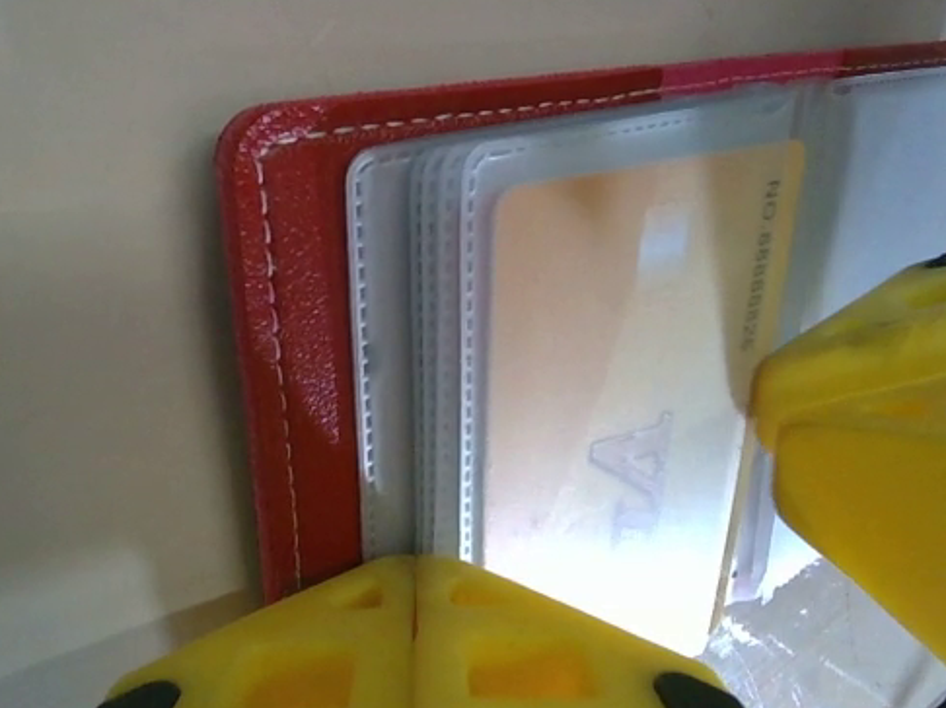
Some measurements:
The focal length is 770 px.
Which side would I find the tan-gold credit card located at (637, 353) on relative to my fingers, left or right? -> right
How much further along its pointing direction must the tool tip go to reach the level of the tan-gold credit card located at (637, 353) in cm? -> about 2 cm
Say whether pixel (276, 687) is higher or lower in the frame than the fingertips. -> lower
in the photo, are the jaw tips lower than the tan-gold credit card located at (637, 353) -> yes
